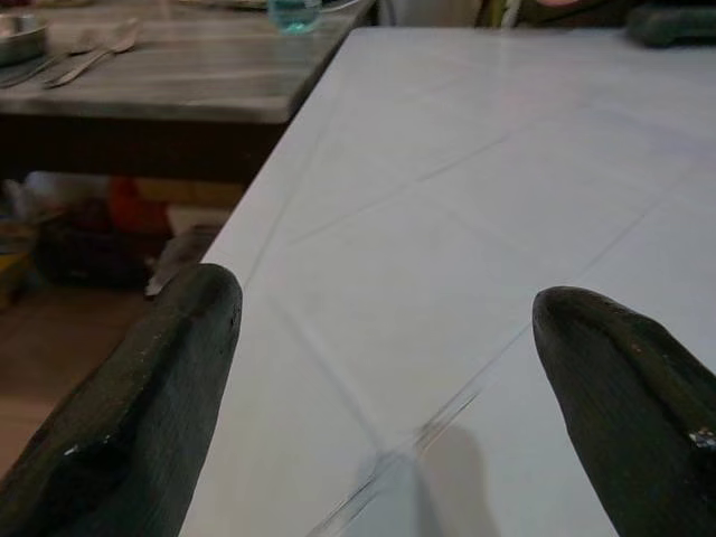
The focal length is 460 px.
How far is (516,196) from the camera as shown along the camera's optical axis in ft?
0.84

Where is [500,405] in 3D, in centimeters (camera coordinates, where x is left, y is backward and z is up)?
(-4.8, -15.7, -4.7)

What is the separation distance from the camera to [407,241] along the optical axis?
0.747 feet

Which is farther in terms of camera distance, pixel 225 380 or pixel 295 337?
pixel 295 337

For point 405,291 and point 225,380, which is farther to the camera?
point 405,291

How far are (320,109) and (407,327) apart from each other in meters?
0.23

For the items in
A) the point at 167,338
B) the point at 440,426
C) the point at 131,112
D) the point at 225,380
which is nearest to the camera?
the point at 167,338

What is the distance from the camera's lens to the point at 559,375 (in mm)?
90

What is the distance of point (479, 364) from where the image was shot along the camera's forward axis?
0.17 metres

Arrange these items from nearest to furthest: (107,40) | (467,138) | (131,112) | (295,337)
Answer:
(295,337), (467,138), (131,112), (107,40)

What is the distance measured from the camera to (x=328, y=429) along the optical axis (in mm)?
151

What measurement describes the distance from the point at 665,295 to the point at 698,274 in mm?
26

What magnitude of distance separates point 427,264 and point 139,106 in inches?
13.31

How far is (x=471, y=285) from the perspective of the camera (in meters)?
0.20

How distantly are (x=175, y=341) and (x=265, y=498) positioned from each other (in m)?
0.09

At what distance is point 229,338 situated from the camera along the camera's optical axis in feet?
0.31

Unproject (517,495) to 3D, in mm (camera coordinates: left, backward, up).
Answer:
(-46, -134, -67)

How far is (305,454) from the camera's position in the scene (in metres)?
0.14

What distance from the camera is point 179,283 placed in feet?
0.28

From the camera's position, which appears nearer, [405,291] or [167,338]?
[167,338]

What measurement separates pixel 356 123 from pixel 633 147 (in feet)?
0.62

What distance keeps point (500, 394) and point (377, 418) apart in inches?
1.76

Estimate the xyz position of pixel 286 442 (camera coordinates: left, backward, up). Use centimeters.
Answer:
(2.5, -14.7, -5.7)
